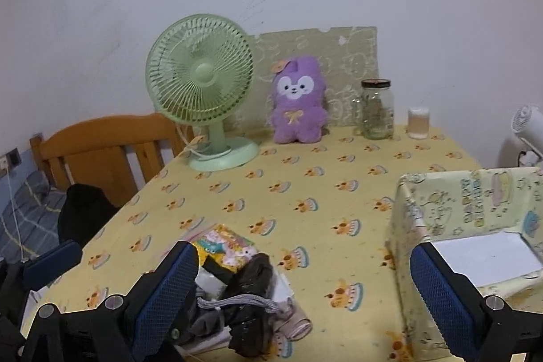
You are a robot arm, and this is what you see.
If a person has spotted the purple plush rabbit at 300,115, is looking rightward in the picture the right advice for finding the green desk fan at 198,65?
no
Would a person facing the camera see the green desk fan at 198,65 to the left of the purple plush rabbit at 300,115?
no
